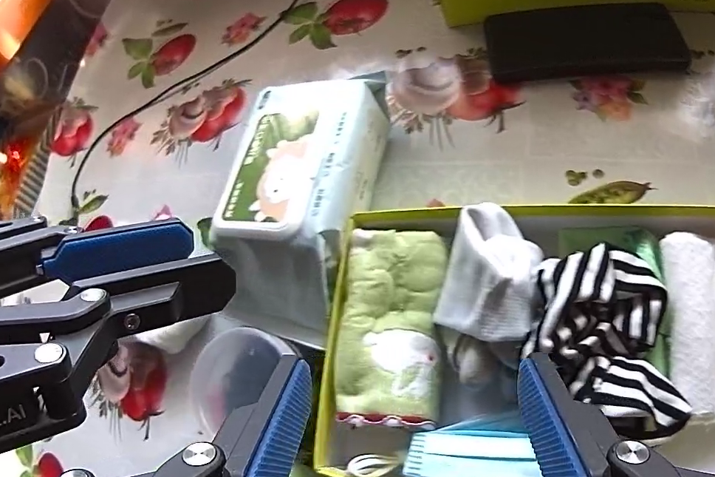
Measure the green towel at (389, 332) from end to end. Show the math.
True size: about 10.3 cm
Endpoints: (384, 424), (395, 231)
Size in the image = sqrt((395 - 384)^2 + (424 - 231)^2) = 193 px
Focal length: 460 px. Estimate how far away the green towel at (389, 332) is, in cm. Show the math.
Depth = focal length * true size / size in the image = 460 * 10.3 / 193 = 24.5 cm
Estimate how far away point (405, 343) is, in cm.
23.4
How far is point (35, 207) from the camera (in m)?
0.464
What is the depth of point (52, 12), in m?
0.469
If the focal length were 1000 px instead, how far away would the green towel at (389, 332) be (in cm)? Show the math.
Depth = focal length * true size / size in the image = 1000 * 10.3 / 193 = 53.4 cm
